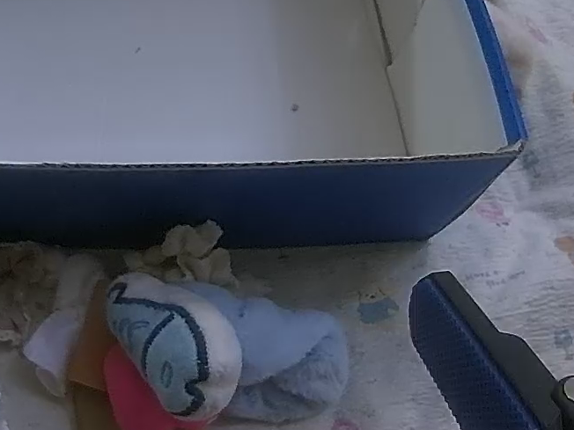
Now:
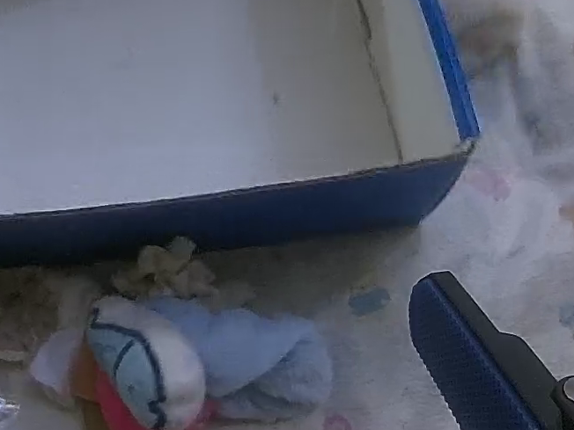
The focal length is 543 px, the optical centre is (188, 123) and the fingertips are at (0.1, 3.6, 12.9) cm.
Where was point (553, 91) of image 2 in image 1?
[551, 136]
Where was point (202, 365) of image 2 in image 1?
[239, 346]
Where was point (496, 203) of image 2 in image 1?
[498, 229]
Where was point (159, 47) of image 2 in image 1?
[178, 42]
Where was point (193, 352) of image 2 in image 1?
[233, 331]
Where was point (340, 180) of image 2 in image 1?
[381, 165]
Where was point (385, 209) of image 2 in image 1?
[408, 212]
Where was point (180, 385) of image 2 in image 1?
[222, 364]
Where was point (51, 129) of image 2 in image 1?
[59, 106]
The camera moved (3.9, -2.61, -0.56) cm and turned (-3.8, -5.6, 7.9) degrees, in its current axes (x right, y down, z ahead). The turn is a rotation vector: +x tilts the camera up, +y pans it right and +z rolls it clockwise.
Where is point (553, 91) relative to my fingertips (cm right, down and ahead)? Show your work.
In image 1: (551, 136)
Lens distortion: too large to triangulate
Estimated depth ≈ 26.9 cm
Right of the camera ≈ 21.6 cm
Down from the camera ≈ -1.9 cm
Offset = (right, down, depth) - fingertips = (21.6, -1.9, 26.9) - (0.1, 3.6, 12.9) = (21.5, -5.5, 14.0) cm
Between the fingers? no
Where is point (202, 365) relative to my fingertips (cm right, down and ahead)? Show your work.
In image 1: (239, 346)
Lens distortion: significant, but it mostly cancels in the depth
With the camera's turn undone = (239, 346) rotated by (3.8, 5.6, -7.9) degrees = (319, 296)
Parallax in x = 319 - 202 = 117 px
Pixels from centre = 319 - 188 = 131 px
Depth = (focal length · move right - pixels from centre · move ahead) / parallax = (543 · 3.9 - 131 · (-0.56)) / 117 = (2117.7 - (-73.36)) / 117 = 2191.06 / 117 = 18.7 cm
Right of the camera ≈ 0.5 cm
Down from the camera ≈ 9.0 cm
Offset = (right, down, depth) - fingertips = (0.5, 9.0, 18.7) - (0.1, 3.6, 12.9) = (0.4, 5.4, 5.8) cm
Between the fingers? no
